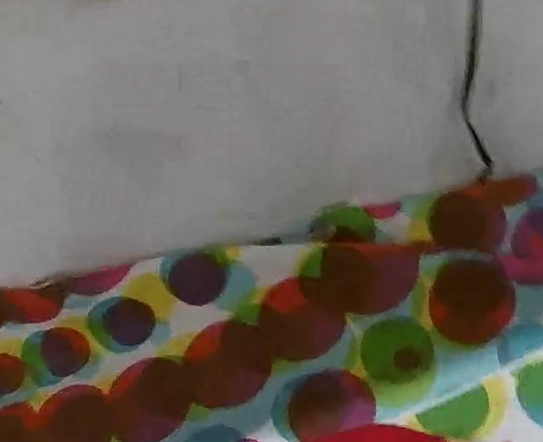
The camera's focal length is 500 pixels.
Could you estimate how far the spot at pixel (104, 9) is from the camera? Give it in centimeters.
11.8 centimetres.
The spot at pixel (77, 351) and the spot at pixel (19, 57): distance? Give it in centimeters.
10.9 centimetres.
More than 20 centimetres between the camera and the spot at pixel (526, 382)? Reply YES or NO.
NO.
I need to know which is nearer the camera, the spot at pixel (370, 349) or the spot at pixel (19, 57).
The spot at pixel (19, 57).
how far is it the spot at pixel (339, 360) to the spot at pixel (370, 349)
Give it in centimeters.
1.1 centimetres.
